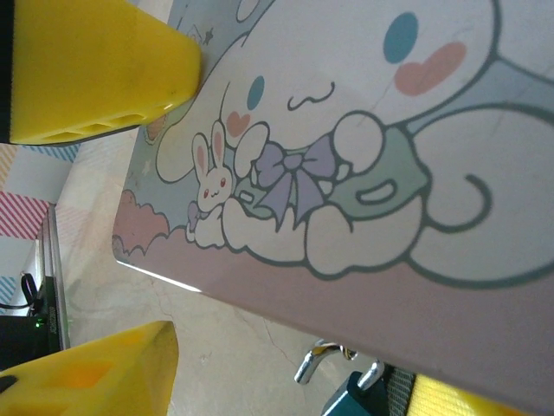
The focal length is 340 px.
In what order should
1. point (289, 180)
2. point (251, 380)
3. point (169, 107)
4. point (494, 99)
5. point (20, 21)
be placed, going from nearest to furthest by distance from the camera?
point (494, 99) < point (289, 180) < point (20, 21) < point (169, 107) < point (251, 380)

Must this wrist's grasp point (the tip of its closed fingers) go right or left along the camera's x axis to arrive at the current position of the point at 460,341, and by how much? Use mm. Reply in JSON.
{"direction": "right", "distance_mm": 19}

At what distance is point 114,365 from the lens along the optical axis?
6.8cm

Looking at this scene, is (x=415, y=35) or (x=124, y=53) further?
(x=124, y=53)

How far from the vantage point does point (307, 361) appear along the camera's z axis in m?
0.14

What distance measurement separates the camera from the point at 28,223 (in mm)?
637

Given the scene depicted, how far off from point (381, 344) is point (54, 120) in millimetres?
100

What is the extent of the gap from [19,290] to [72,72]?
2.476ft

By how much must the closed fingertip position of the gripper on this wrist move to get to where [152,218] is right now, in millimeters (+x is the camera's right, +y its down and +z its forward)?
(-37, -32, 8)

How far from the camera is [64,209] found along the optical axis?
53.8 cm

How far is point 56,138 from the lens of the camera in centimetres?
10.6

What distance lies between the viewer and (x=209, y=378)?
0.18m

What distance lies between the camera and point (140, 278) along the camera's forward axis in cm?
27.2

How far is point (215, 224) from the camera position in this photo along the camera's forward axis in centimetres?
7.5

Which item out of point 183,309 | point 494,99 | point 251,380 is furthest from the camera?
point 183,309

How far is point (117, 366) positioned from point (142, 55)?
7.9 cm

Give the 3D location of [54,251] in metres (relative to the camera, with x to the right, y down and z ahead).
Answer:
(-0.331, 0.065, 0.512)

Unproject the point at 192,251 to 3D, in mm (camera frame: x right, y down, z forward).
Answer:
(-19, 10, 80)

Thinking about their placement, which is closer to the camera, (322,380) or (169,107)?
(169,107)

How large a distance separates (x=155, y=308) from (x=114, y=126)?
16.7 cm

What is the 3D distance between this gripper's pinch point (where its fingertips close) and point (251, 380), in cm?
8.0

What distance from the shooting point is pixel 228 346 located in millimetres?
176

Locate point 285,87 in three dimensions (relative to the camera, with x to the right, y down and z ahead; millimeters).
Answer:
(2, -25, 69)

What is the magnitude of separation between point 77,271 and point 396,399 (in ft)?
1.36

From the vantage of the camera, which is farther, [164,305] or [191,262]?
[164,305]

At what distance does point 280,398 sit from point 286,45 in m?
0.14

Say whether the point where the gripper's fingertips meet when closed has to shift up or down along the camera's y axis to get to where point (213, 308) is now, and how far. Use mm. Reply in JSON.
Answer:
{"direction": "down", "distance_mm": 21}
